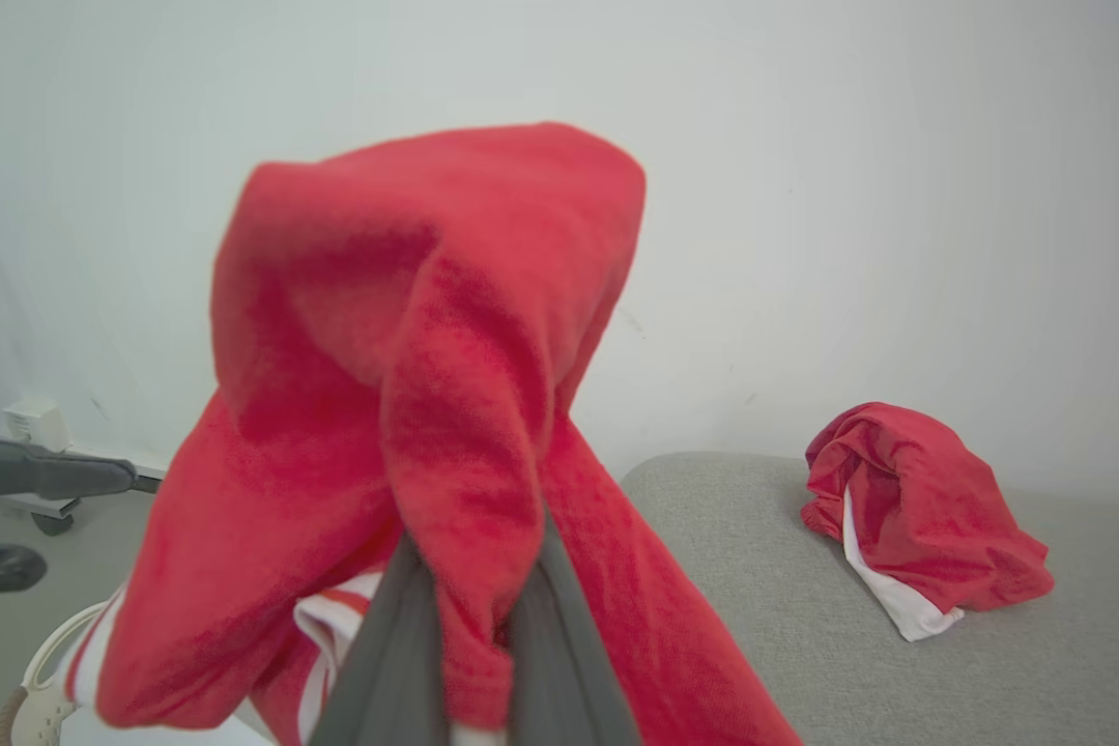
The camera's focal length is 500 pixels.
The real-world width of the garment at 943,555 is close to 11cm.
The vector from the garment at 943,555 to the light grey seat at 1031,677 has a length of 8cm.
